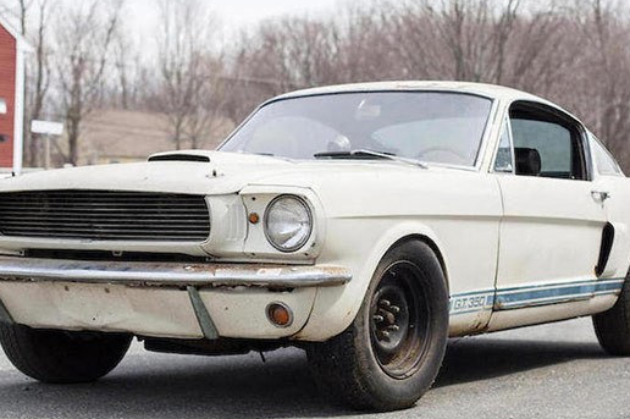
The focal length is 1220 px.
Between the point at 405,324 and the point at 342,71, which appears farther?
the point at 342,71

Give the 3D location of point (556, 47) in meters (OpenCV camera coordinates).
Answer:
(7.29, -4.91, 36.96)

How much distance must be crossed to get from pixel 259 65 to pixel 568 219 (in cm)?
5781

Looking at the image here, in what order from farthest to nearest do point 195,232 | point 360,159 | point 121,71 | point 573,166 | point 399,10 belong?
point 121,71
point 399,10
point 573,166
point 360,159
point 195,232

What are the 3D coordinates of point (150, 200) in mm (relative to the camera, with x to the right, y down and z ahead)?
(-674, -35, 5031)

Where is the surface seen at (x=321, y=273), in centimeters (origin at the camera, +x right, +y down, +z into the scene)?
(3, 25, 480)

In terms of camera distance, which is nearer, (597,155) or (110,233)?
(110,233)

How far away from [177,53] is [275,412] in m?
48.4

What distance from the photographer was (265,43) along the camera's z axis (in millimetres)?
65090

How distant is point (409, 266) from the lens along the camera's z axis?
539 cm

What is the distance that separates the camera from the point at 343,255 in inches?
195

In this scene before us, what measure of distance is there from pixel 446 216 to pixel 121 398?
5.72 ft

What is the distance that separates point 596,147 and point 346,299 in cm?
328

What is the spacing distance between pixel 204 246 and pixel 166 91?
4963 cm

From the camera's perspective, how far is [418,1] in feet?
115

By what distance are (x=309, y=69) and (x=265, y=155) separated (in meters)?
57.4

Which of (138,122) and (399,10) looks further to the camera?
(138,122)

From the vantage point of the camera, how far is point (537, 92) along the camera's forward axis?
3806 cm

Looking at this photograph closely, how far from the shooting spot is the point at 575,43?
40.4m

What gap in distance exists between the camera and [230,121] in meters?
58.3

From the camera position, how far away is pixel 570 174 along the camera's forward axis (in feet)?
23.8

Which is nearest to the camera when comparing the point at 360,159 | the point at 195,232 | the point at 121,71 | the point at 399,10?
the point at 195,232

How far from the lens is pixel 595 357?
7.82 metres
